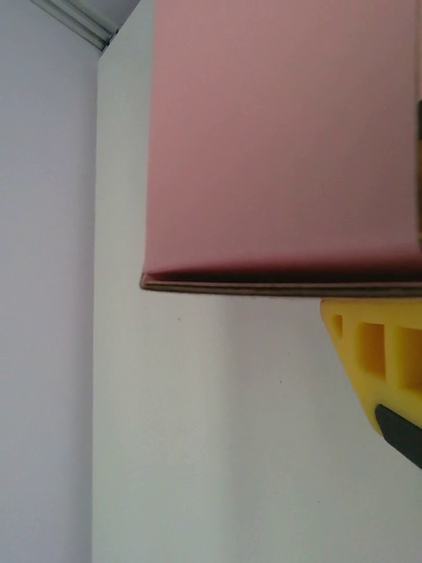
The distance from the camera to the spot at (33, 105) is 51 cm.
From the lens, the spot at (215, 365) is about 29 cm away.
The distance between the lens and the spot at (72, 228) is 50 cm.
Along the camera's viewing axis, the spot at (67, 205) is 51 cm out.
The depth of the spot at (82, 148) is 56 cm.
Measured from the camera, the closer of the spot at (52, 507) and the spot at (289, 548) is the spot at (289, 548).
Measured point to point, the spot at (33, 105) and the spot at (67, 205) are 16 cm apart.
